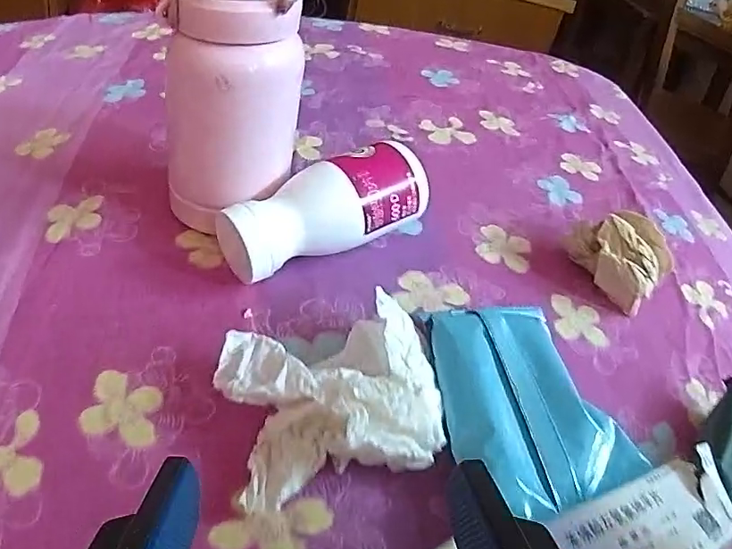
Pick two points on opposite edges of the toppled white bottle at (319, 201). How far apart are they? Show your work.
True size ~ 4.6 cm
Edges: (307, 167), (337, 252)
Size in pixels = sqrt((337 - 307)**2 + (252 - 167)**2) = 90 px
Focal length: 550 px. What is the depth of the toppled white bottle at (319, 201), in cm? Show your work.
Depth = focal length * true size / size in pixels = 550 * 4.6 / 90 = 28.1 cm
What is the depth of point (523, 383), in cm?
22.6
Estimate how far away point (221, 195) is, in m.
0.27
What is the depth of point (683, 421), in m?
0.26
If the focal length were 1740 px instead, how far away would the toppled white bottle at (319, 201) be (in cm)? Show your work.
Depth = focal length * true size / size in pixels = 1740 * 4.6 / 90 = 88.9 cm
